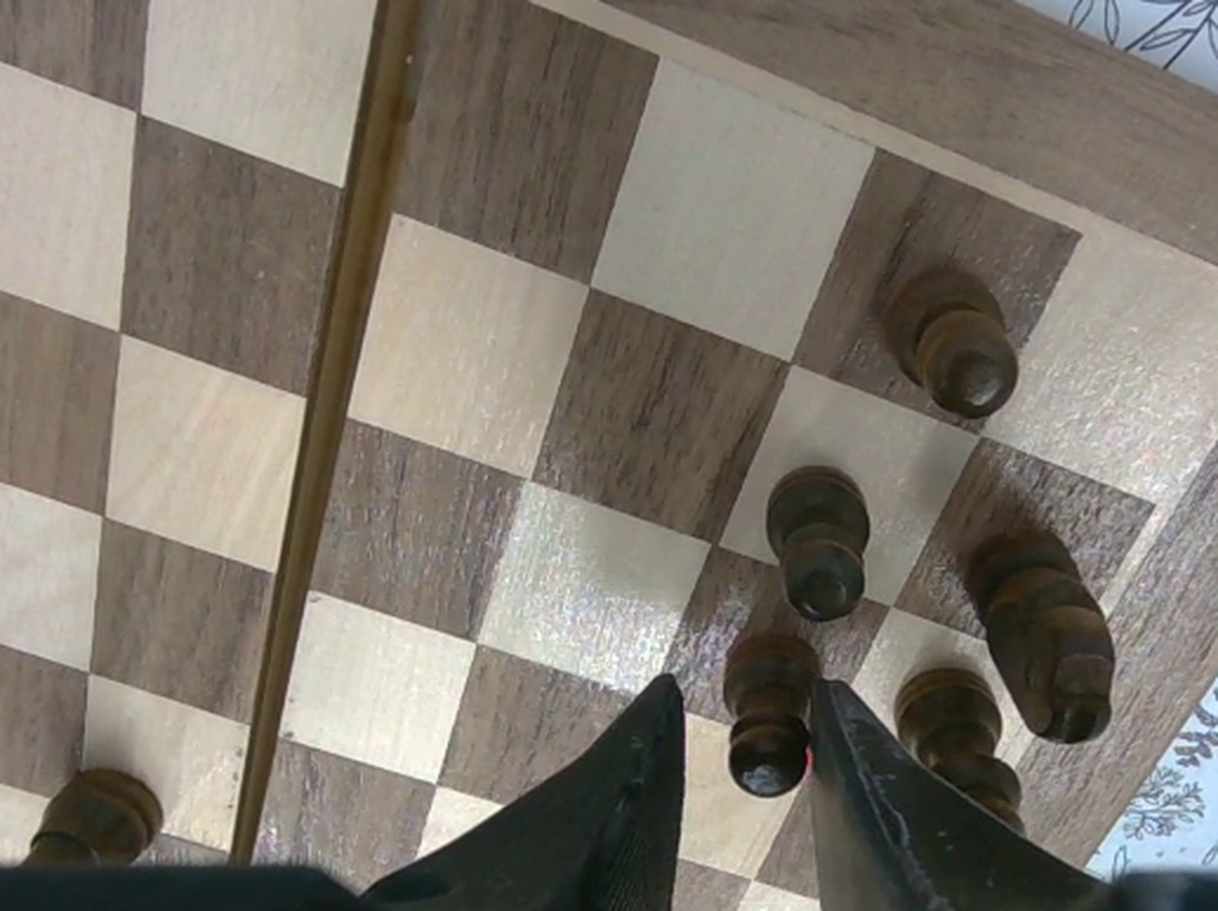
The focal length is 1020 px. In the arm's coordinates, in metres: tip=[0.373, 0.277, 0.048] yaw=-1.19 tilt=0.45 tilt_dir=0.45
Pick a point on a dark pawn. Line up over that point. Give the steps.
Dark pawn: pixel (816, 516)
Where the gripper would land: (748, 701)
Gap right in the picture ≈ 0.009 m
Gap up in the picture ≈ 0.025 m
Picture right, in the arm's axes = (cos(yaw), sin(yaw)) = (cos(-1.19), sin(-1.19)) = (0.372, -0.928)
Picture up, in the arm's axes = (-sin(yaw), cos(yaw)) = (0.928, 0.372)
Move = gap right × picture right + gap up × picture up = 0.009 × (0.372, -0.928) + 0.025 × (0.928, 0.372) = (0.027, 0.001) m
Goal = tip + move = (0.373, 0.277) + (0.027, 0.001) = (0.400, 0.278) m
Distance to move = √(0.027² + 0.001²) = 0.027 m
Lined up already (within 0.02 m)? 0.027 ≥ 0.02, so no
